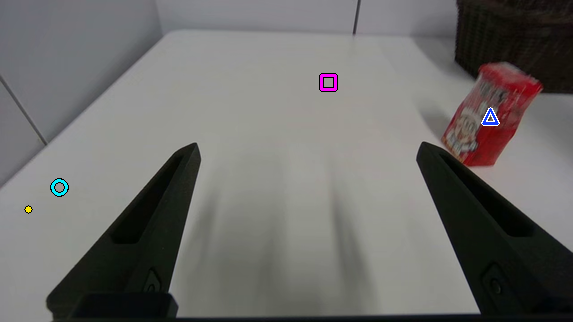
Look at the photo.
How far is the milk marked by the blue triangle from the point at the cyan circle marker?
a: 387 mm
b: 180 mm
a
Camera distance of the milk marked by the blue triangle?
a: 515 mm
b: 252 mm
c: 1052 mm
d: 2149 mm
b
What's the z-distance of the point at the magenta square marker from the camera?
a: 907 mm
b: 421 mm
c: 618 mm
b
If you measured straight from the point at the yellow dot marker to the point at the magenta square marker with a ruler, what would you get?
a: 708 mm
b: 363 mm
b
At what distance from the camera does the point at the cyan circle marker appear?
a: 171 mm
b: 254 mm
b
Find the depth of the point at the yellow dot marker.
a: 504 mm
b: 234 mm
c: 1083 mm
b
